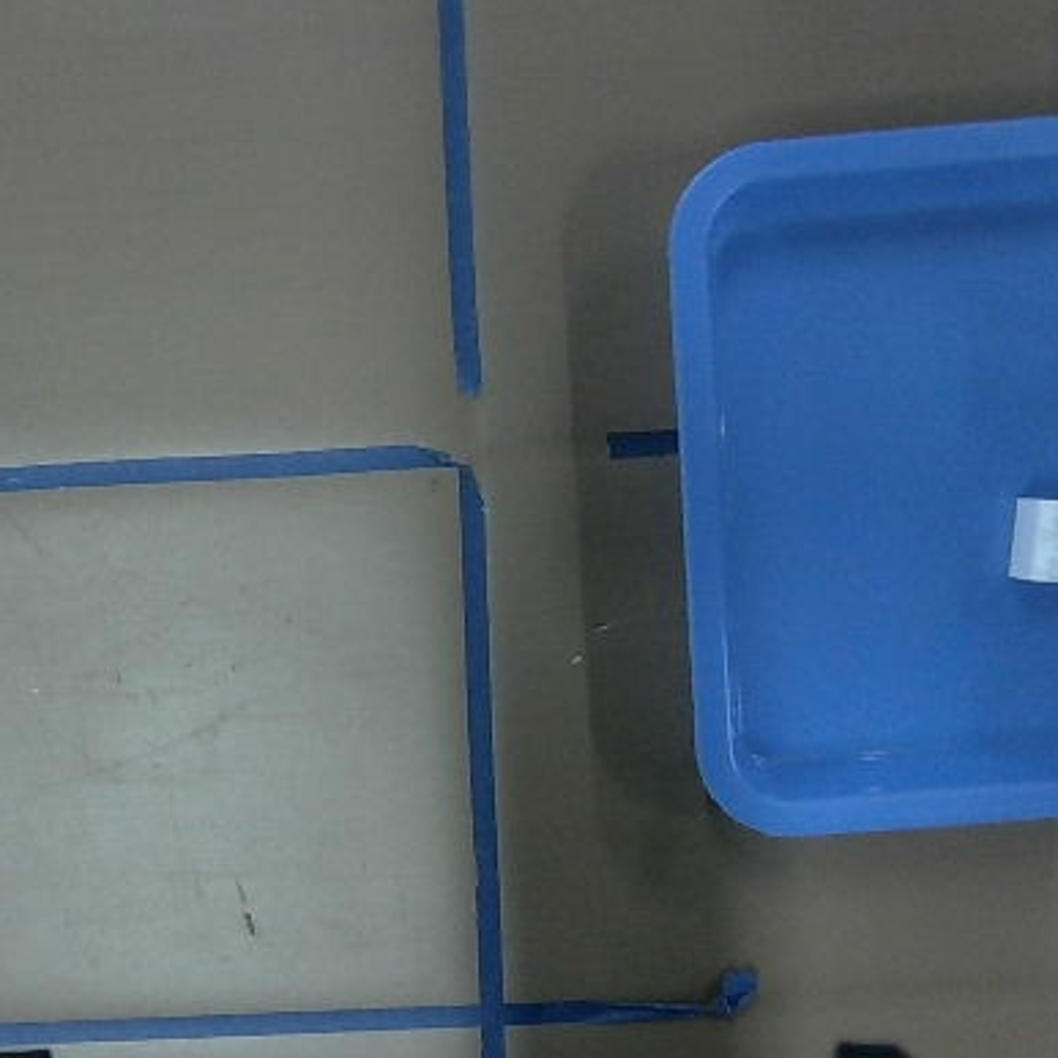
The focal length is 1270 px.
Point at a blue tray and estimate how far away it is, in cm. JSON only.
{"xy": [936, 326], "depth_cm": 50.7}
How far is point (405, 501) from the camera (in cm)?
52.0
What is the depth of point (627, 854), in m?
0.53
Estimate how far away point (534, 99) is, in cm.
50.2
